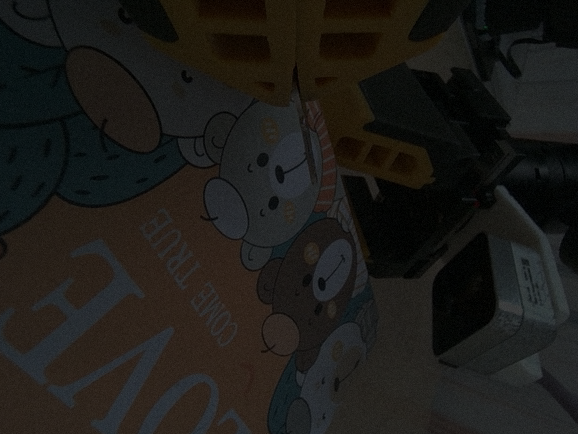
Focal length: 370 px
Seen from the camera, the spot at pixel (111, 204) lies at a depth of 3.0 inches.
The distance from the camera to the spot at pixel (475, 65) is 18.7 inches.
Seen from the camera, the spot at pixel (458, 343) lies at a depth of 5.3 inches.
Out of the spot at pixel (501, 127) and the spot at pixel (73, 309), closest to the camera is the spot at pixel (73, 309).
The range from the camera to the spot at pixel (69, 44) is 2.6 inches.
